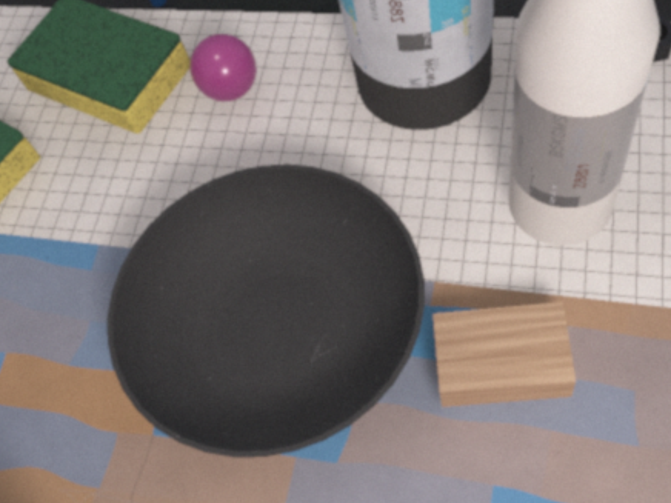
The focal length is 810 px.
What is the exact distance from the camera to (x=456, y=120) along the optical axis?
512mm

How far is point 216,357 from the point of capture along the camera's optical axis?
1.489 ft

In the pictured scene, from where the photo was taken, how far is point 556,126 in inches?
14.59

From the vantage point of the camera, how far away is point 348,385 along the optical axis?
0.427 meters

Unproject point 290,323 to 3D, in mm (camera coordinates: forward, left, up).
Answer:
(457, 25, -41)

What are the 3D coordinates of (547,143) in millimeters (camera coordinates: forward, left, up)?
(384, -100, 51)

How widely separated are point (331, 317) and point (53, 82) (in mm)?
252

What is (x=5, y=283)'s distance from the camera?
50.7 cm

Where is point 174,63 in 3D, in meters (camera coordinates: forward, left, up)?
(0.552, 0.107, 0.124)

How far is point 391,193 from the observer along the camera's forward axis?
19.46 inches

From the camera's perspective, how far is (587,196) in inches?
16.33

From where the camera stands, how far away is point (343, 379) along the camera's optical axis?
0.432 meters

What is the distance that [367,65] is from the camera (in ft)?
1.583
